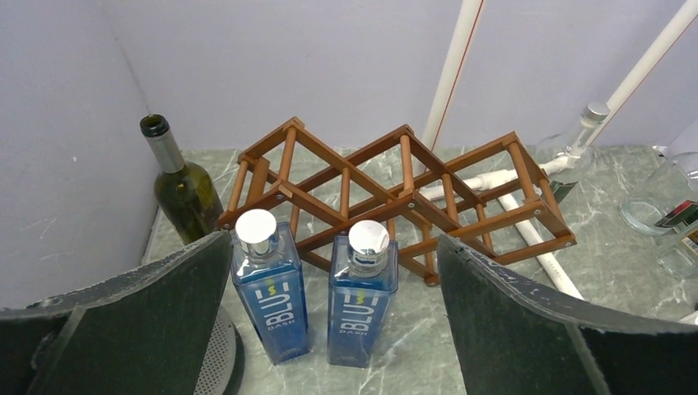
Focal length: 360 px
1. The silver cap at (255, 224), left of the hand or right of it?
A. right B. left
B
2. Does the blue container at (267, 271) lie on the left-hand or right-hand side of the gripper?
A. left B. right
A
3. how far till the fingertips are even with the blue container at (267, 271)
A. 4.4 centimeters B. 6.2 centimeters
B
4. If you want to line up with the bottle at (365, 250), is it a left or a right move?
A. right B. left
A
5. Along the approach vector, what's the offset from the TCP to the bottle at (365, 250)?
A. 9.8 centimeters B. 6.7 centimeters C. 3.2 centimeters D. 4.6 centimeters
B
